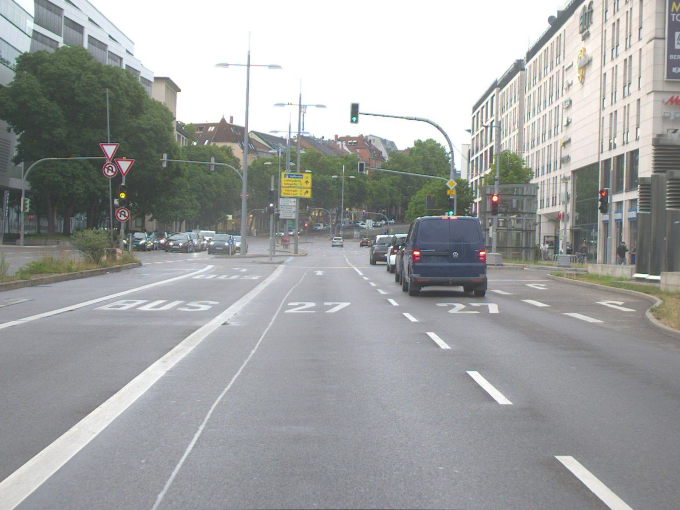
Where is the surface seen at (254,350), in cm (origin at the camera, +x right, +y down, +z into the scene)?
(-110, 122, 1870)

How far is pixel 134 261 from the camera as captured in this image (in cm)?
5553

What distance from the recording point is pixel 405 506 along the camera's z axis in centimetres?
844

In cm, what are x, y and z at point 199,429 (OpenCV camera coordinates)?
(-111, 137, 1151)

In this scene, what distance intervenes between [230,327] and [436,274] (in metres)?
12.8

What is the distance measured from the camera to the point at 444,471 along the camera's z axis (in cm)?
955

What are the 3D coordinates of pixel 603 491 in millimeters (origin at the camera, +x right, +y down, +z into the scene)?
(1624, 1449, 8985)

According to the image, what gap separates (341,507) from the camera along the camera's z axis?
838 centimetres

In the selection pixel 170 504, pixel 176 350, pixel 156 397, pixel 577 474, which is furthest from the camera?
pixel 176 350

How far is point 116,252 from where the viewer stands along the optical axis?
57737mm

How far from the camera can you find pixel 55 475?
31.0 feet

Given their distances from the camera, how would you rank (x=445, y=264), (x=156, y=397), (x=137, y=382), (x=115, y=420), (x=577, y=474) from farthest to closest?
1. (x=445, y=264)
2. (x=137, y=382)
3. (x=156, y=397)
4. (x=115, y=420)
5. (x=577, y=474)

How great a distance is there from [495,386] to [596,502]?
20.7ft

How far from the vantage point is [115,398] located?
13.4 m

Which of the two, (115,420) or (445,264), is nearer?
(115,420)

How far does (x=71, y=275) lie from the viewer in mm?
42812

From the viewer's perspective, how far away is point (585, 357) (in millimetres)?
18171

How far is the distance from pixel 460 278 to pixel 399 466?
25277 mm

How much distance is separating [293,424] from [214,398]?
2.07 meters

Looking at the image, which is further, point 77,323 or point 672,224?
point 672,224

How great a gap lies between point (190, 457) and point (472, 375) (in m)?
6.14

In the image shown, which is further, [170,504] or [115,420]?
[115,420]

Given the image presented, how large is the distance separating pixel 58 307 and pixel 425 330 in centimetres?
819
